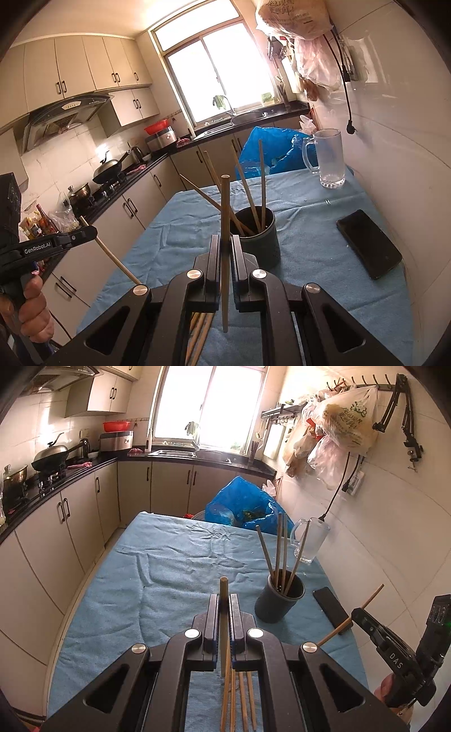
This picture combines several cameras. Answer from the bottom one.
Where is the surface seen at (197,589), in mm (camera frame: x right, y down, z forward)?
(-63, 81, 390)

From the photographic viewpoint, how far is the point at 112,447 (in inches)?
41.13

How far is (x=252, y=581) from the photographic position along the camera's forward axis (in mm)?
450

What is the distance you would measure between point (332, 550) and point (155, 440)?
6.861ft

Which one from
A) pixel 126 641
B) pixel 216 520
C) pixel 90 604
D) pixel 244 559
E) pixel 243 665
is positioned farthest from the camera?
pixel 216 520

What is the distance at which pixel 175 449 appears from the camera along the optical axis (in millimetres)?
1603

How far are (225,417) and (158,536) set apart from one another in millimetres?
1796

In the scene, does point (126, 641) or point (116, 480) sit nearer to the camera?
point (126, 641)

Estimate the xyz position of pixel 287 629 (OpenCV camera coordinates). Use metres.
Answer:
(0.145, 0.173, 0.353)

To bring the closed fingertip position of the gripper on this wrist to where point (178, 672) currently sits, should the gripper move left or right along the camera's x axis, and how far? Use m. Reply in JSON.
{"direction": "left", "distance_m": 0.017}

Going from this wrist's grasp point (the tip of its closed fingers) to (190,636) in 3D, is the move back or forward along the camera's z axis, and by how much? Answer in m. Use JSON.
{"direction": "back", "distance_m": 0.054}

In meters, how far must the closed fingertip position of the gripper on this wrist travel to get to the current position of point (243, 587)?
0.30

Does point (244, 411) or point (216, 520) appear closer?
point (216, 520)

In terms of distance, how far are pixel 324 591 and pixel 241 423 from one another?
6.349 ft

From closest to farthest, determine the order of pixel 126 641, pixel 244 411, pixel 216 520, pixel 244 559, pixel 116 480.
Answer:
pixel 126 641, pixel 244 559, pixel 216 520, pixel 116 480, pixel 244 411

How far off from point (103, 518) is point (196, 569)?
1291mm

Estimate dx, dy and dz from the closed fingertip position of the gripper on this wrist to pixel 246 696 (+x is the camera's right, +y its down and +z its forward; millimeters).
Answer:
(39, 211, 92)

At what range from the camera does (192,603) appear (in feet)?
1.18

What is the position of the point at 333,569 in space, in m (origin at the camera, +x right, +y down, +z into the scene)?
(0.476, 0.064, 0.643)

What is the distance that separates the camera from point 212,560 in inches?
18.87

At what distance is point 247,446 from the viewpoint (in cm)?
169.1

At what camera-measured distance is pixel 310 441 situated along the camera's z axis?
718 millimetres

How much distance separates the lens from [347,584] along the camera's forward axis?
21.62 inches

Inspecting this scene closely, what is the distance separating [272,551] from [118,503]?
5.158ft

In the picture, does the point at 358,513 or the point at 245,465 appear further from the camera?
the point at 245,465

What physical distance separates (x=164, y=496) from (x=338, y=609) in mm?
1524

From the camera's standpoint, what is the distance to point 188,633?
0.259ft
